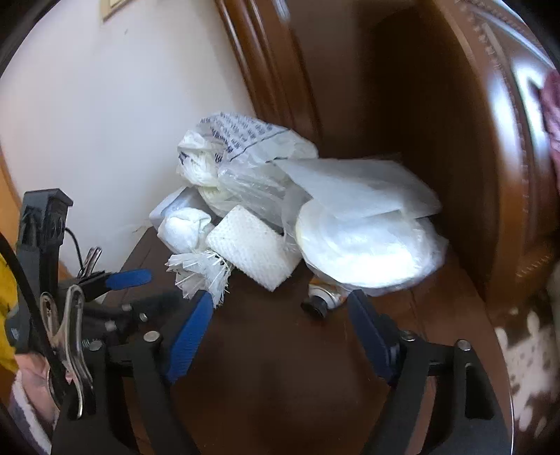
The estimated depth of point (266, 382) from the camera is 13.5 centimeters.
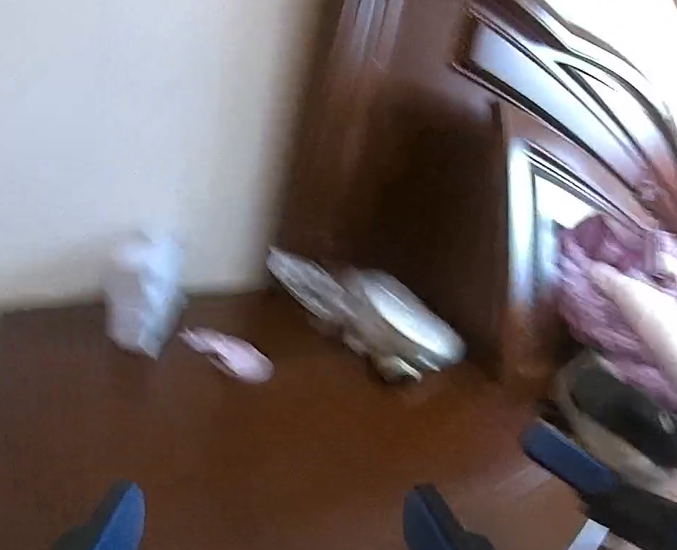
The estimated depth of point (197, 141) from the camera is 38.2 centimeters.
